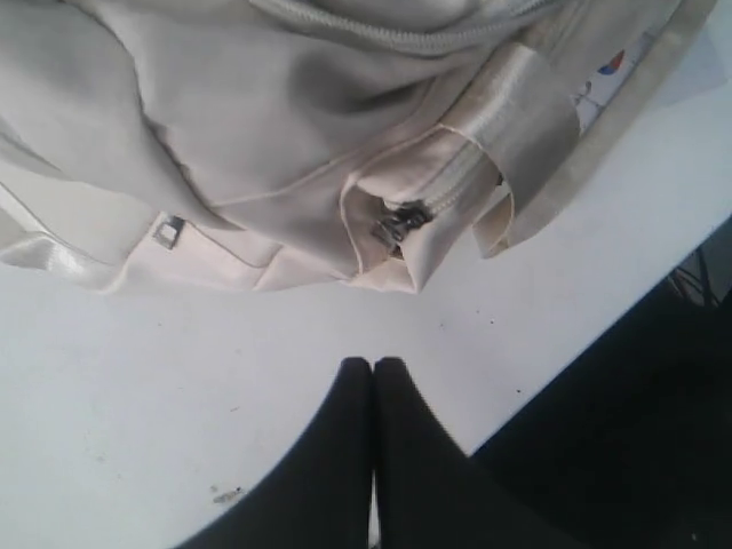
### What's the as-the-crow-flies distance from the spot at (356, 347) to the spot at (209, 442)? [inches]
4

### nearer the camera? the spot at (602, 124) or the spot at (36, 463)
spot at (36, 463)

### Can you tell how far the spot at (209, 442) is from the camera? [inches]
11

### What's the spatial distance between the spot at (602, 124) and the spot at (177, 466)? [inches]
12

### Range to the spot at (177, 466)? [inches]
11

